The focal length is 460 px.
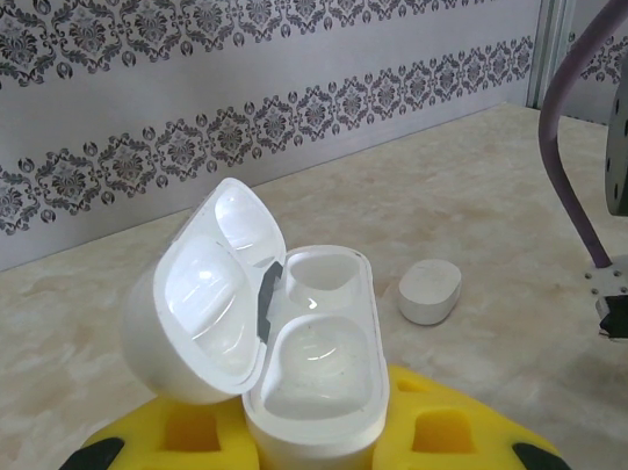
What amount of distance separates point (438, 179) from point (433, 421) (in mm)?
509

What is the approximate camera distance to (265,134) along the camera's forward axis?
56.0 centimetres

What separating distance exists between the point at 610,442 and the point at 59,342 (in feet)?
1.264

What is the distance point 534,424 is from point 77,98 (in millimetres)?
464

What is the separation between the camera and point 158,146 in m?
0.496

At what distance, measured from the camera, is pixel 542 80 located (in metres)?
0.782

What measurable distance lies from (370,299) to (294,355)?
2.1 cm

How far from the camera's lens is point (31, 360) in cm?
34.9

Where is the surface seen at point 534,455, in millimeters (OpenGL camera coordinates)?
(29, -29, -60)

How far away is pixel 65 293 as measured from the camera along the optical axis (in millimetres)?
419

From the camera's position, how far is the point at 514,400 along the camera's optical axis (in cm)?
28.4

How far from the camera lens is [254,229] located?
9.9 centimetres

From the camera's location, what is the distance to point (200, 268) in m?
0.073

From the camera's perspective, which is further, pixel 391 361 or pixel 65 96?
pixel 65 96

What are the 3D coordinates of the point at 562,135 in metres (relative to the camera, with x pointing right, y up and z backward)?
(0.352, 0.141, -0.639)

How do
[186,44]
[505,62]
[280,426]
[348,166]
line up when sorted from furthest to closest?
1. [505,62]
2. [348,166]
3. [186,44]
4. [280,426]

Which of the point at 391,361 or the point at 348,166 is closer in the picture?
the point at 391,361
